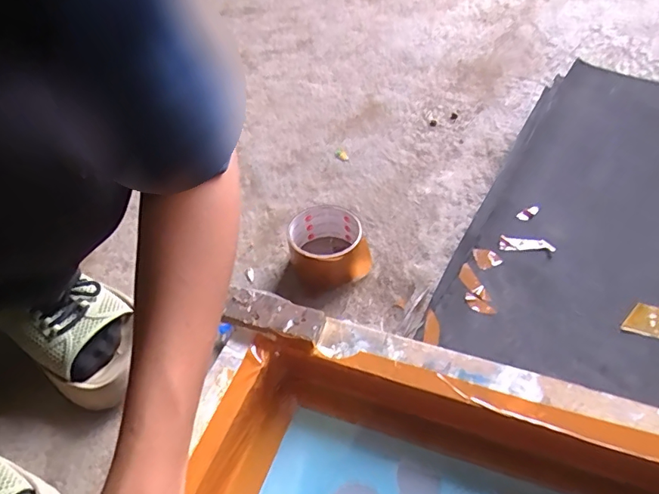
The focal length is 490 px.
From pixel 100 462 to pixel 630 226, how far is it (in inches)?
20.36

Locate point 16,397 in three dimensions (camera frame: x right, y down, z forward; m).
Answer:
(-0.303, 0.146, 0.470)

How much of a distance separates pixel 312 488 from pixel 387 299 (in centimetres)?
24.3

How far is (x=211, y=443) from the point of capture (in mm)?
309

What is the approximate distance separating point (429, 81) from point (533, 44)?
231 millimetres

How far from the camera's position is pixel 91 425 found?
0.44 metres

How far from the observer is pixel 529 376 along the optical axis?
1.056 feet

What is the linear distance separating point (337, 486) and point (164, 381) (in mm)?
141

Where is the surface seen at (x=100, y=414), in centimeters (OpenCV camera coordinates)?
(-21.2, 15.5, 44.9)

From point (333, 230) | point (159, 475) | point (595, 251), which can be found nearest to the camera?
point (159, 475)

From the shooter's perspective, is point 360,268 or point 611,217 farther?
point 360,268

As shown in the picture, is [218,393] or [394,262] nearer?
[218,393]

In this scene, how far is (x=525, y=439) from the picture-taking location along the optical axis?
311mm

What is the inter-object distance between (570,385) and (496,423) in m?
0.06

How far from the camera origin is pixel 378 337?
353 millimetres

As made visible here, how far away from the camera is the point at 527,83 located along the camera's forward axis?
80.1cm

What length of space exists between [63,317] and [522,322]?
0.41 meters

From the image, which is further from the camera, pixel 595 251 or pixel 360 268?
pixel 360 268

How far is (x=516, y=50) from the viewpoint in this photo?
2.963 feet

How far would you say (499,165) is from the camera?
650mm

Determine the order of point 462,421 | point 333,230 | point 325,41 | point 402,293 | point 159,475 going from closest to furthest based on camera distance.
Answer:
point 159,475, point 462,421, point 402,293, point 333,230, point 325,41

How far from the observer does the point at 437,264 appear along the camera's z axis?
1.762 ft

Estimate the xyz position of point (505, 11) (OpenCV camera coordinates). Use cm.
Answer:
(38.4, -51.2, 105.8)
